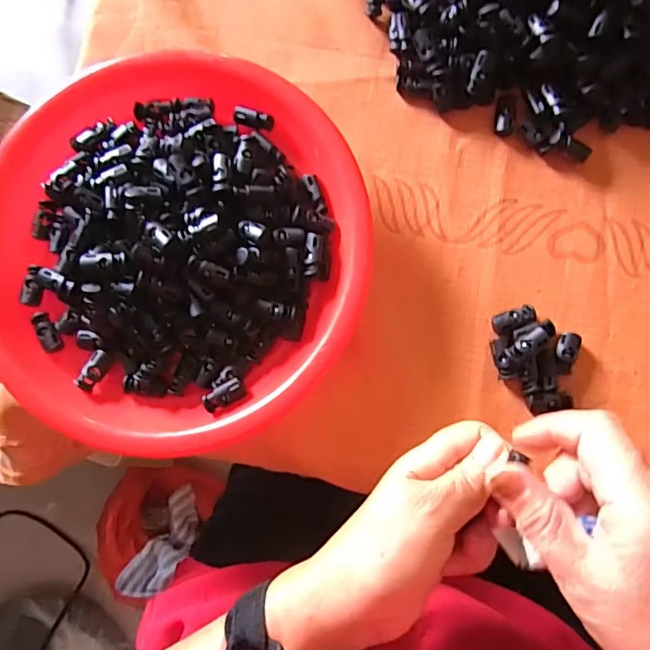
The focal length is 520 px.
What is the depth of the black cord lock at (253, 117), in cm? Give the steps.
Edges: (233, 112), (274, 125)
Actual size ≈ 2.9 cm
Size in pixels = √((274 − 233)² + (125 − 112)²) = 43 px
Depth = focal length × actual size / size in pixels = 520 × 2.9 / 43 = 35.1 cm
